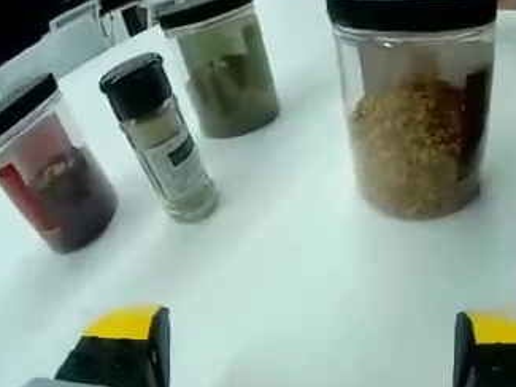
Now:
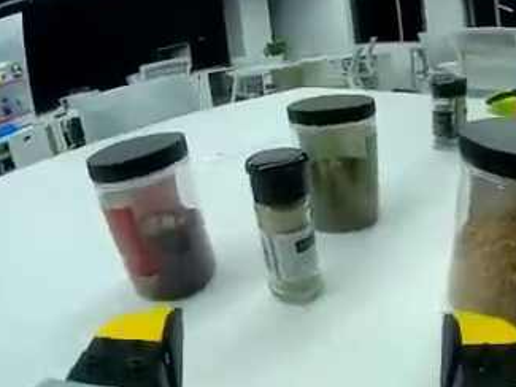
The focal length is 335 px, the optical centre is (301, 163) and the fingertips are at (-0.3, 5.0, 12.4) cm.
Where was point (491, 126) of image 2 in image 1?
out of view
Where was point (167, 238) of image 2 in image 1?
[59, 185]
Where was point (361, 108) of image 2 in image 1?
out of view
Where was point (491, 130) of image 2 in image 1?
out of view
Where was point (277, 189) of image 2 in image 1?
[133, 100]
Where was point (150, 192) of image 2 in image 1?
[30, 143]
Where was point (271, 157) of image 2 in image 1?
[124, 68]
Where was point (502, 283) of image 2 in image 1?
[409, 163]
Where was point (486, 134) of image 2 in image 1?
out of view
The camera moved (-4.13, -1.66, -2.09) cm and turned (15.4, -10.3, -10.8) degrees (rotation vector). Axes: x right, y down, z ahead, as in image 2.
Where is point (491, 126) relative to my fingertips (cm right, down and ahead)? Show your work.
Match in image 1: out of view, so can't triangulate
Depth ≈ 18.1 cm
Right of the camera ≈ 11.7 cm
Down from the camera ≈ -2.3 cm
From the fingertips = (right, down, depth) - fingertips = (11.7, -2.3, 18.1) - (-0.3, 5.0, 12.4) = (12.0, -7.3, 5.7) cm
Between the fingers? no
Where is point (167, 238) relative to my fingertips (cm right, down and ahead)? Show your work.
Match in image 1: (59, 185)
Lens distortion: too large to triangulate
Depth ≈ 22.7 cm
Right of the camera ≈ -9.8 cm
Down from the camera ≈ 5.5 cm
From the fingertips = (right, down, depth) - fingertips = (-9.8, 5.5, 22.7) - (-0.3, 5.0, 12.4) = (-9.5, 0.5, 10.3) cm
Between the fingers? no
